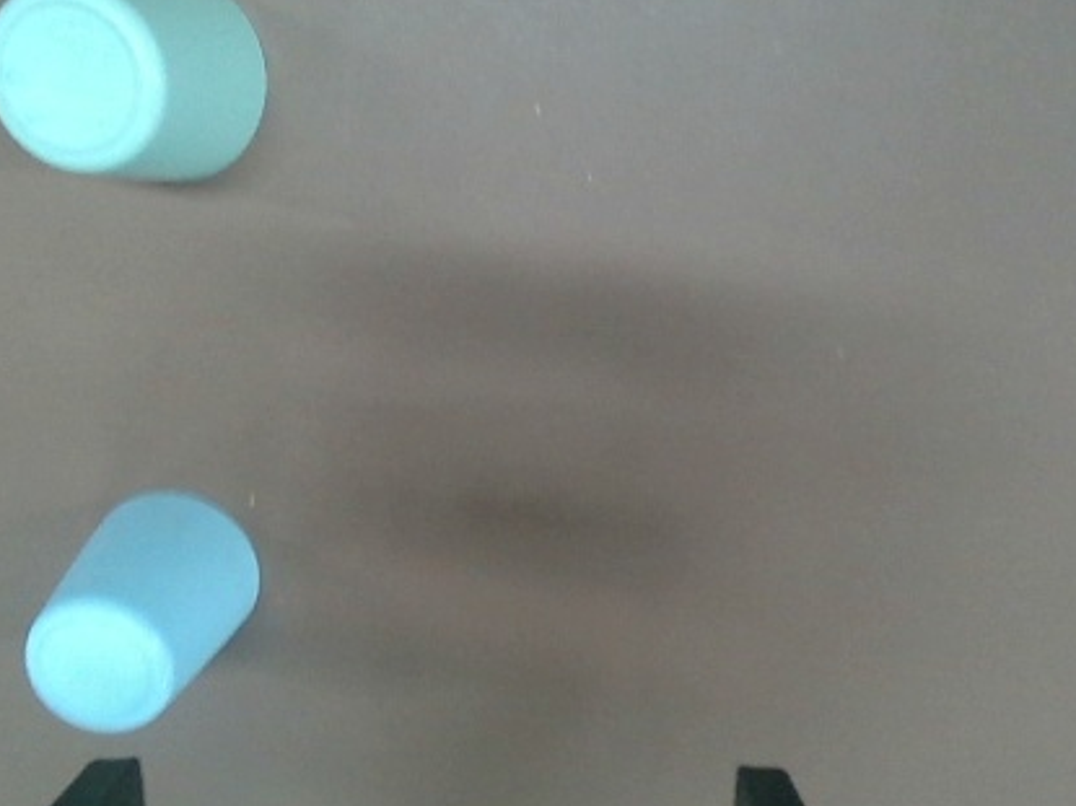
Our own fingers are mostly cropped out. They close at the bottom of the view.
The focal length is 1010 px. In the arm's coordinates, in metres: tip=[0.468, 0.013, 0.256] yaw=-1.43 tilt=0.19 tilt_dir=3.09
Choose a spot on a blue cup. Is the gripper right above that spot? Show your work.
Blue cup: pixel (146, 607)
Where the gripper would land: (505, 380)
Error right in the picture ≈ -0.132 m
Error up in the picture ≈ -0.071 m
Picture right, in the arm's axes = (cos(yaw), sin(yaw)) = (cos(-1.43), sin(-1.43)) = (0.140, -0.990)
Picture up, in the arm's axes = (-sin(yaw), cos(yaw)) = (0.990, 0.140)
Move = error right × picture right + error up × picture up = -0.132 × (0.140, -0.990) + (-0.071) × (0.990, 0.140) = (-0.089, 0.121) m
Goal = tip + move = (0.468, 0.013) + (-0.089, 0.121) = (0.379, 0.134) m
Distance to move = √((-0.089)² + 0.121²) = 0.150 m
Lined up (within 0.02 m)? 0.150 ≥ 0.02, so no
